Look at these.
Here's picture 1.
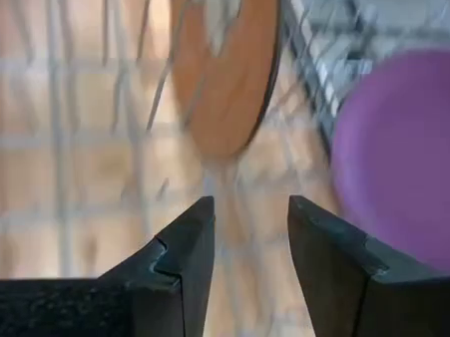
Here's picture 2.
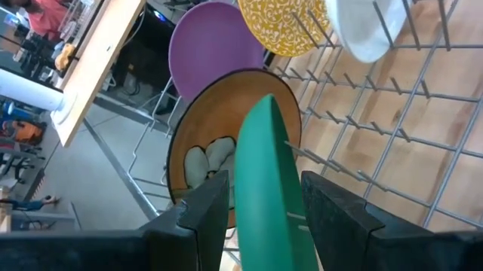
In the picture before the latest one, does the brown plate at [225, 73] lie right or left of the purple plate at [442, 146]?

Left.

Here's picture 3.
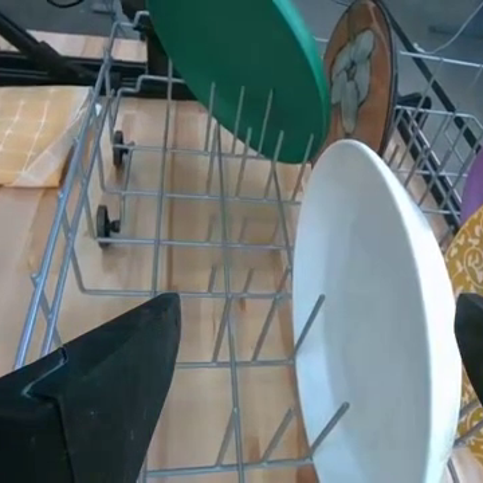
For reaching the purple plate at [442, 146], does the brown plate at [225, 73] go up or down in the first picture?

Down.

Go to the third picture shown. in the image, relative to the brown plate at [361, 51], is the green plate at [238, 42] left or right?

Left.

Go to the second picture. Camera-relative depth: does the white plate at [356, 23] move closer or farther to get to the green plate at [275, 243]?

Closer.

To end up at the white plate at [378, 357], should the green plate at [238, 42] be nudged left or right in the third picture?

Right.

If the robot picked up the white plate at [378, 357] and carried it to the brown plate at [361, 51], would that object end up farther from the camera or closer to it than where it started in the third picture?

Farther.

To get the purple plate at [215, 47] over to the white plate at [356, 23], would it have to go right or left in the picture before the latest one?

Right.

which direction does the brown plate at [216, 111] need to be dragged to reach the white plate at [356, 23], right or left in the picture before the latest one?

Right.

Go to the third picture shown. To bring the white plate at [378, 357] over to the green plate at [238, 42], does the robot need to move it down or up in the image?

Up.

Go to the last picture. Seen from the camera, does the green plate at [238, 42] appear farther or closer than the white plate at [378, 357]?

Farther.

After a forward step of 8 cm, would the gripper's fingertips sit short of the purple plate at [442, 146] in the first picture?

Yes.

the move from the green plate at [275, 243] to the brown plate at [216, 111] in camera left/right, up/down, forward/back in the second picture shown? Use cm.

4.6 cm left, 8.2 cm up and 15.9 cm forward.

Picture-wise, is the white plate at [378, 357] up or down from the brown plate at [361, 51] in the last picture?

Down.

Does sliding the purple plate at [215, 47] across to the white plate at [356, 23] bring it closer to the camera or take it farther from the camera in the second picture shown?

Closer.

